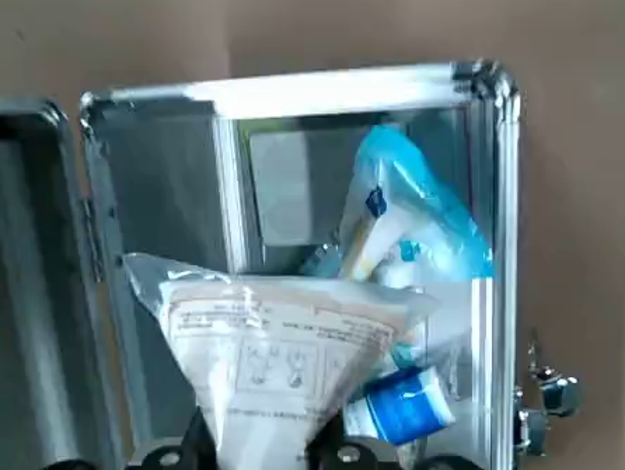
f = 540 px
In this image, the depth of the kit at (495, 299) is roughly eighteen centimetres.
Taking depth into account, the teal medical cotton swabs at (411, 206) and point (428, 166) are two centimetres apart.
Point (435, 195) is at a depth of twenty-one centimetres.
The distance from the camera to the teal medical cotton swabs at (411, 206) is twenty-two centimetres.
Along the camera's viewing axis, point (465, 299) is twenty-one centimetres out.
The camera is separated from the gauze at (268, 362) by thirteen centimetres.
